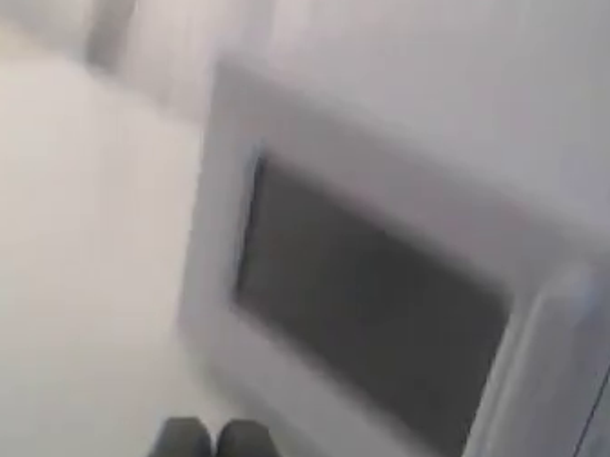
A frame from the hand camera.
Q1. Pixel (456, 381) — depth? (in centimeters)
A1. 58.1cm

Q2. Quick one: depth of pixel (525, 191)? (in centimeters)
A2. 51.1cm

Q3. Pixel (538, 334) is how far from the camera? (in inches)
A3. 20.0in

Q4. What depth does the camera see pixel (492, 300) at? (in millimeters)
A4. 541mm

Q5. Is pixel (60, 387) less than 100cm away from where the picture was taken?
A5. Yes

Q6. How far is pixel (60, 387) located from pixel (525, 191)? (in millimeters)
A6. 377mm

